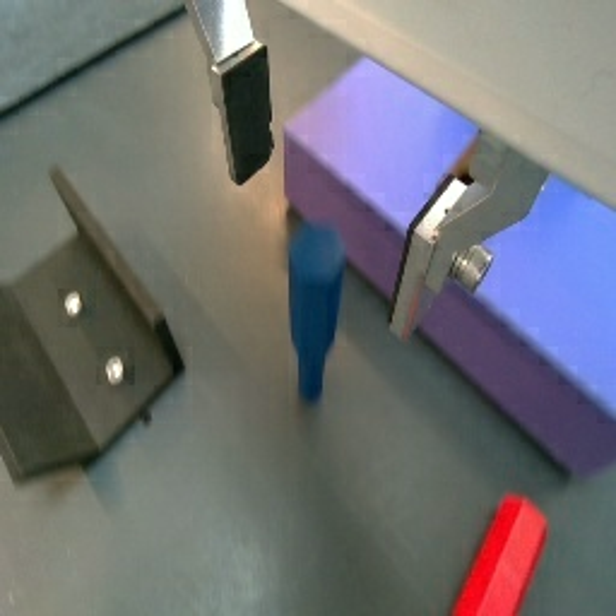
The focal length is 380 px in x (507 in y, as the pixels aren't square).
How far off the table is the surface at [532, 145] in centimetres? about 17.1 cm
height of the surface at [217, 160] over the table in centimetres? about 0.0 cm
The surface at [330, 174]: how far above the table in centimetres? about 5.0 cm
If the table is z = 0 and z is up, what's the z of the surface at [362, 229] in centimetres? about 3.3 cm
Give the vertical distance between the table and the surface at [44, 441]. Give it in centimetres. about 2.5 cm
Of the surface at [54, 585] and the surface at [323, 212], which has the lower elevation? the surface at [54, 585]
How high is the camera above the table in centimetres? about 21.3 cm
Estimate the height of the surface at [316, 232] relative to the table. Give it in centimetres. about 9.9 cm
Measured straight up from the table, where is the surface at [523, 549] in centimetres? about 2.0 cm
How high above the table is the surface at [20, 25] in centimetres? about 3.3 cm
